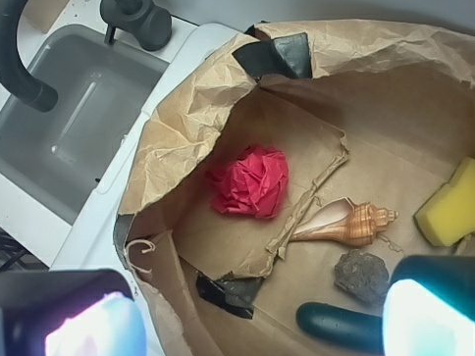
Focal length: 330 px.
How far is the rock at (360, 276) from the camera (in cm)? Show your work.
Real size ≈ 3.0 cm
Opposite edges: (354, 297), (369, 253)
Size in the image = √((369 − 354)² + (297 − 253)²) = 46 px
Distance = focal length × real size ÷ size in the image = 330 × 3.0 ÷ 46 = 21.5 cm
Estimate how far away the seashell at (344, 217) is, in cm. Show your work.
Real size ≈ 3.1 cm
Opposite edges: (342, 243), (346, 198)
Size in the image = √((346 − 342)² + (243 − 198)²) = 45 px
Distance = focal length × real size ÷ size in the image = 330 × 3.1 ÷ 45 = 22.7 cm
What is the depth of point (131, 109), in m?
0.389
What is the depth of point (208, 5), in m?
0.283
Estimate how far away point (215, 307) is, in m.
0.240
